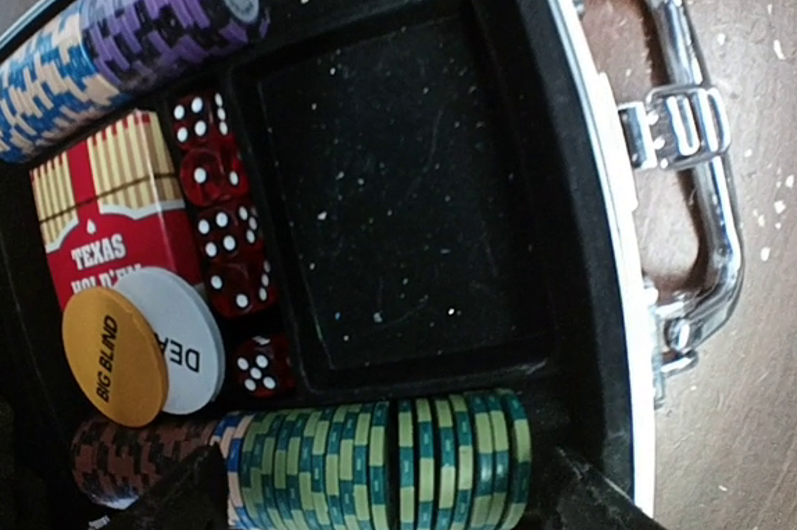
Depth reading at the red card deck at (110, 221)? Reply in plain English. About 5.2 inches.
Seen from my wrist camera, is the red card deck at (110, 221) above or below my line, and how far? Reply in plain English. Should be 1.4 inches up.
teleop check: sideways distance from claw to the red card deck at (110, 221)? Reply in plain English. Around 3.4 inches left.
